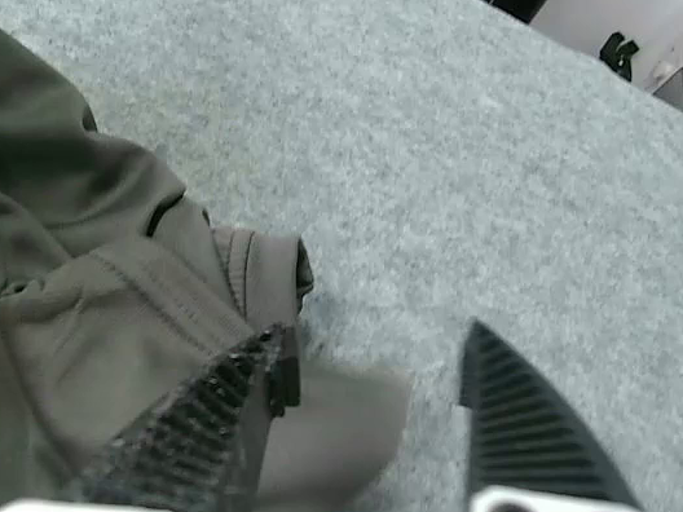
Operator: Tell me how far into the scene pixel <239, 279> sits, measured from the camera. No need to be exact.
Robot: roughly 24 cm
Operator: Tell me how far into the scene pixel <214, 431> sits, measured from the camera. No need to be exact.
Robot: roughly 10 cm
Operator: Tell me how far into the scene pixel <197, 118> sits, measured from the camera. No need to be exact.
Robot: roughly 30 cm
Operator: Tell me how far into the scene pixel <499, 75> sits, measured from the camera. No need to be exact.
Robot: roughly 37 cm
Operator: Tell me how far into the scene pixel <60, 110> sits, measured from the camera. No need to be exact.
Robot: roughly 23 cm
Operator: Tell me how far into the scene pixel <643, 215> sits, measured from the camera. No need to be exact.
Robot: roughly 34 cm
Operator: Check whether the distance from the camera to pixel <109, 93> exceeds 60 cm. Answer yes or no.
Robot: no
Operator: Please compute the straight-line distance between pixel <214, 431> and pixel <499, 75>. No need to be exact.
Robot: roughly 33 cm
